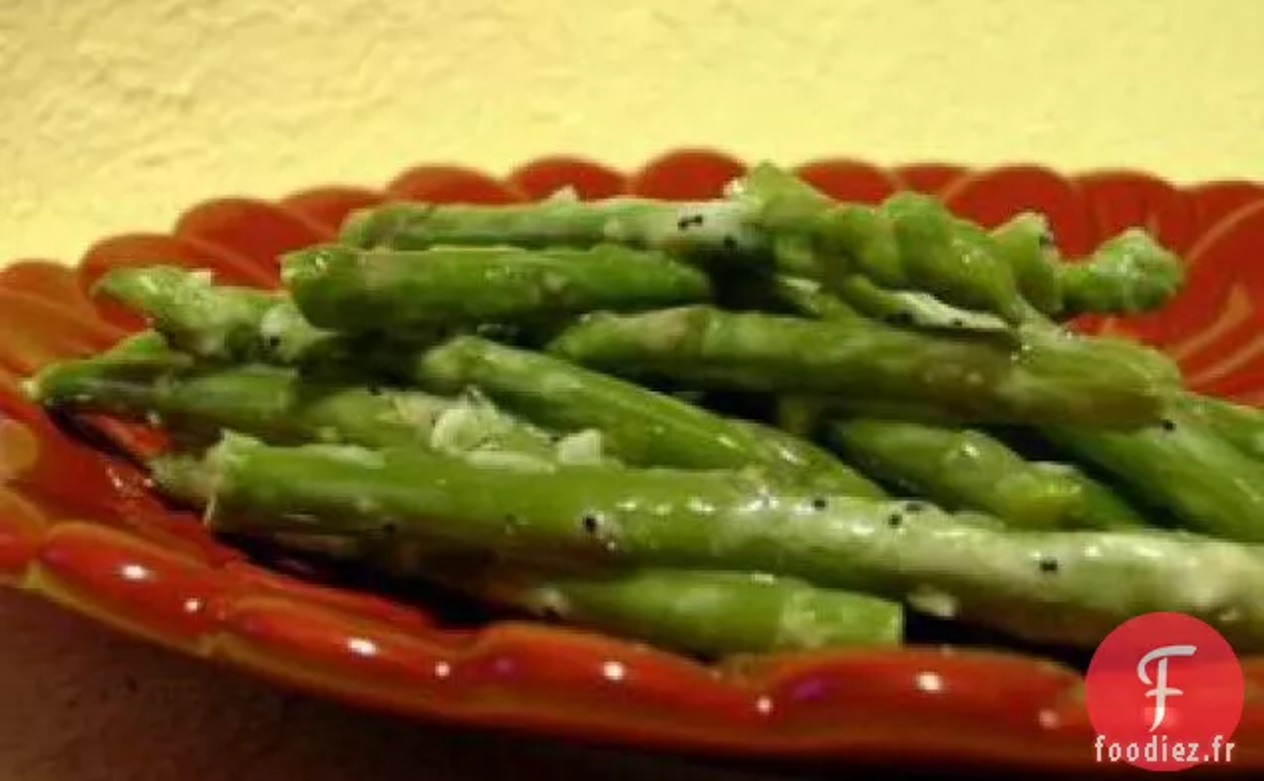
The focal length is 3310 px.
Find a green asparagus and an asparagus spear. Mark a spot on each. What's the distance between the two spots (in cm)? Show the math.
Green asparagus: pixel (877, 366), depth: about 45.4 cm
Asparagus spear: pixel (605, 593), depth: about 43.6 cm
Offset in the image plane: about 4.8 cm
Depth offset = 45.4 - 43.6 = 1.8 cm
Distance = sqrt(offset in the image plane^2 + depth offset^2) = sqrt(4.8^2 + 1.8^2) = 5.1 cm
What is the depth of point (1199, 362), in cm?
60.4
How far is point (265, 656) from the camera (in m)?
0.417
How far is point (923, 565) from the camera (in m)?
0.426
